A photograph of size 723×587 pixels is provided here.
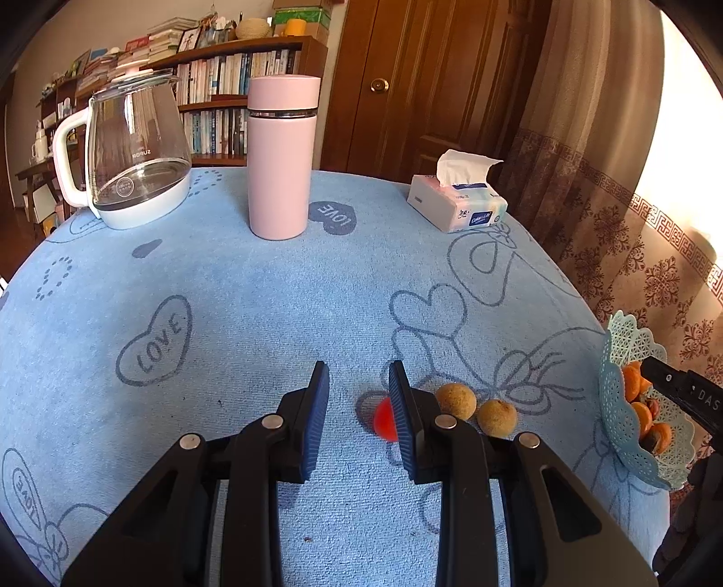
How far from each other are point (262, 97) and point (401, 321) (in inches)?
8.54

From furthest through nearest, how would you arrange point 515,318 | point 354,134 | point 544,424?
point 354,134, point 515,318, point 544,424

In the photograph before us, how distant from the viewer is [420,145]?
1056mm

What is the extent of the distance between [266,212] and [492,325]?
23.8cm

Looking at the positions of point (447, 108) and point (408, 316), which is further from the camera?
point (447, 108)

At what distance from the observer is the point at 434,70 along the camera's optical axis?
82.3 cm

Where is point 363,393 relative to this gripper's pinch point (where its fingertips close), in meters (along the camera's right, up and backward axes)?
(0.003, -0.026, -0.039)

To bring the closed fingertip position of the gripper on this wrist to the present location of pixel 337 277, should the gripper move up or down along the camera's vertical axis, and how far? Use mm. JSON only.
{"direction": "up", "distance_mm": 52}

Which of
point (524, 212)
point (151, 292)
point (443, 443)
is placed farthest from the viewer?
point (524, 212)

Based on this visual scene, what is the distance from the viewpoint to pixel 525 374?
0.20 m

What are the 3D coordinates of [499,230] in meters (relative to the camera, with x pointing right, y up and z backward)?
(0.215, 0.103, -0.380)

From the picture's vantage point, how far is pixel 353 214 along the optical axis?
1.079 ft

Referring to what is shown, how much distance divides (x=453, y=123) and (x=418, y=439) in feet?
4.11

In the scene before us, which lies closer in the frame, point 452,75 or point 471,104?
point 452,75

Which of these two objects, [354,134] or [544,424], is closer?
[544,424]

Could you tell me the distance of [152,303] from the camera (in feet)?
0.59

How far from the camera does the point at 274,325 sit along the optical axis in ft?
0.64

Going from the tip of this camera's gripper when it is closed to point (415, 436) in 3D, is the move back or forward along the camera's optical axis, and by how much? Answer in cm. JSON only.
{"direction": "back", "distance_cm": 5.8}

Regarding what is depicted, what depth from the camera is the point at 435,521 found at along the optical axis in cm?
11.3

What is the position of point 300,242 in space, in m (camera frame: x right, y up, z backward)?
(-0.059, 0.056, -0.271)

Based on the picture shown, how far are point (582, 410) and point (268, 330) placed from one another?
0.28 meters

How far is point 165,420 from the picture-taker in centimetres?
12.5

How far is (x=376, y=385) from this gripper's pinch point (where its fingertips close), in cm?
5.1

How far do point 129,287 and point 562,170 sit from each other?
1.02m

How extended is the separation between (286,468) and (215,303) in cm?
16.9

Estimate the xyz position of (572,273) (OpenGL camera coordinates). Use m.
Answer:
(0.731, 0.082, -0.743)

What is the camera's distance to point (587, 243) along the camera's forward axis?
668mm
